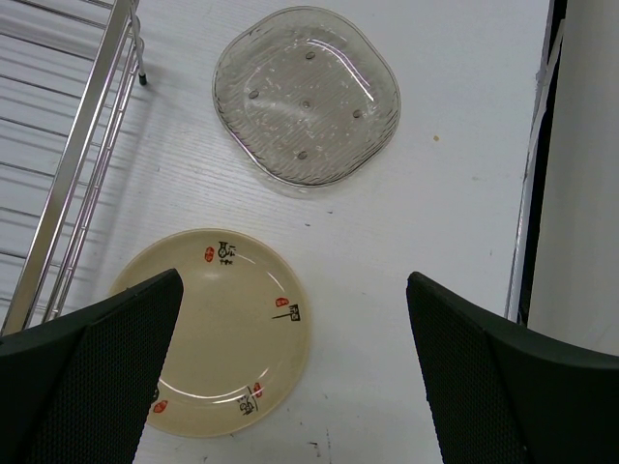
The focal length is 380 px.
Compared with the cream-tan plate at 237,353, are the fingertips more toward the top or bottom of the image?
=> top
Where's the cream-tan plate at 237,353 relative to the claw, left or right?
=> left
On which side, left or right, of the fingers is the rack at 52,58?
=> left
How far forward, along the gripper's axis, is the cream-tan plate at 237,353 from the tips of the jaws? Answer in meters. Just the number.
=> 0.03
